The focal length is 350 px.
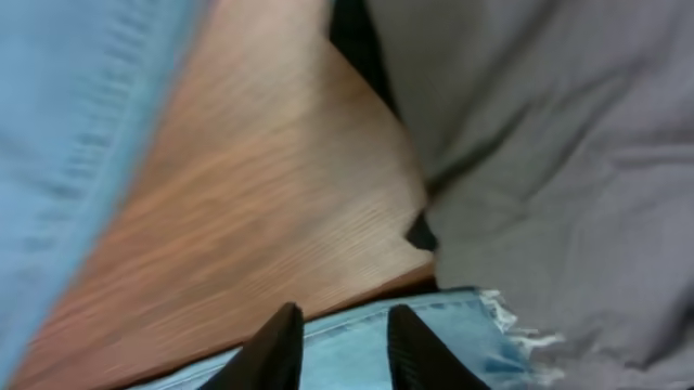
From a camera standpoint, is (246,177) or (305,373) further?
(305,373)

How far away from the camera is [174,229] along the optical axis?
254 mm

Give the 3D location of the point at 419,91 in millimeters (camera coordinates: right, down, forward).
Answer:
(39, -53, 181)

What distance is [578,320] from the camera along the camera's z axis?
0.247 m

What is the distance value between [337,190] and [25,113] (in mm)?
199

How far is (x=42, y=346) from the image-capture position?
0.316m

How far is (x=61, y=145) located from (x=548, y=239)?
31.5 centimetres

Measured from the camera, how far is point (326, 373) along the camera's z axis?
0.326 metres

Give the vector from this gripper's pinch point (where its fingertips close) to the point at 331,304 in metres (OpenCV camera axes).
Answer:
(-0.010, 0.056, 0.190)

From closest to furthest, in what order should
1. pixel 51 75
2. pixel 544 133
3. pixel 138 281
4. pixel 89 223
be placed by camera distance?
pixel 544 133
pixel 51 75
pixel 89 223
pixel 138 281

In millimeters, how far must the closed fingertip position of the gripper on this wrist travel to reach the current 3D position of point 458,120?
129

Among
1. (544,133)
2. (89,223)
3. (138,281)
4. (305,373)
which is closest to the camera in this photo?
(544,133)

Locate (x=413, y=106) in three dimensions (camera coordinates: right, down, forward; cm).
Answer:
(3.7, -4.6, 18.6)

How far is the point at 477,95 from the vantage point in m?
0.175

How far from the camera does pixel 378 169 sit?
229mm

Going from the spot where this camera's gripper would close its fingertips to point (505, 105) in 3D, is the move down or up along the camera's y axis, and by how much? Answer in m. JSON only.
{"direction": "up", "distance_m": 0.079}

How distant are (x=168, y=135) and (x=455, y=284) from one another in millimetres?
224

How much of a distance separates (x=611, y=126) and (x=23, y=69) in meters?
0.325

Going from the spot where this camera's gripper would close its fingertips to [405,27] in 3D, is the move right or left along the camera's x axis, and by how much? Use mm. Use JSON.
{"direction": "right", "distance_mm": 29}

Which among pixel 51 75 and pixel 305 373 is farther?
pixel 305 373

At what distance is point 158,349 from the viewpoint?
31.6 centimetres

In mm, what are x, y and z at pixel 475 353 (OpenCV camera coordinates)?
(110, 134, 292)

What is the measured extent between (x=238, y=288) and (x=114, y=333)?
0.130 meters

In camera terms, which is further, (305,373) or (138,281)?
(305,373)

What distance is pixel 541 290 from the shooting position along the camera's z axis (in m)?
0.240

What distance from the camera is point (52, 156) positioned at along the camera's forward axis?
0.228 metres

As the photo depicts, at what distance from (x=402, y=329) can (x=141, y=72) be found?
20.7cm
